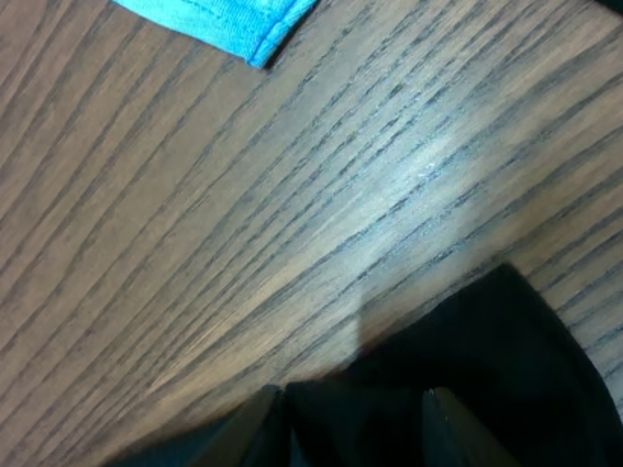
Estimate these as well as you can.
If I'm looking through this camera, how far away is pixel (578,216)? 11.4 centimetres.
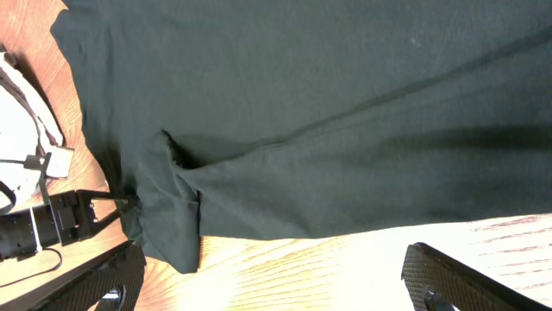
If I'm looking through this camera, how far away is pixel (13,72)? 51.1 centimetres.
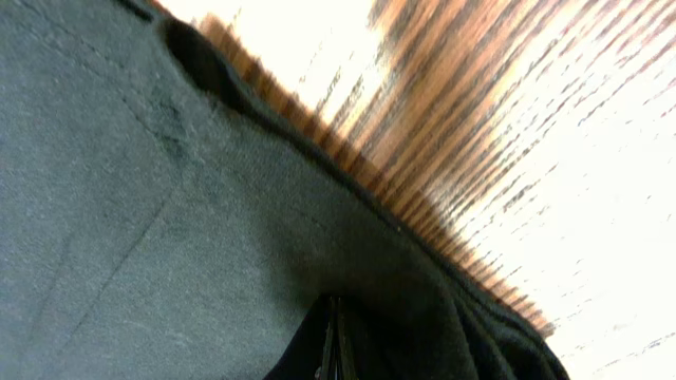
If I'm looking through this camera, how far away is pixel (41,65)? 7.9 centimetres.
